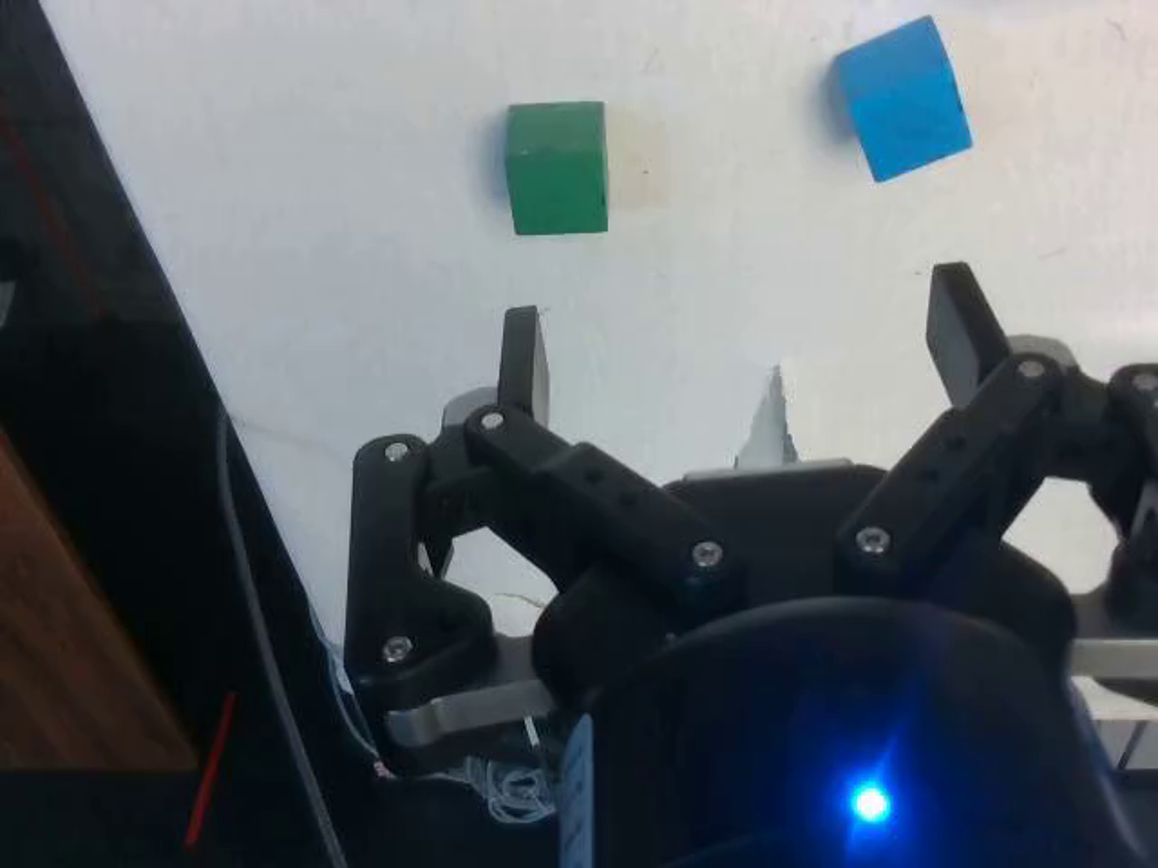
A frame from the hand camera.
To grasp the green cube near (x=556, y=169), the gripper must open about 2 in.
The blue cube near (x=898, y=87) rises 2 in from the table.
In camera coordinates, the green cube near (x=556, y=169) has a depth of 22 in.
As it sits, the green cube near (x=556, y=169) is 2 in tall.
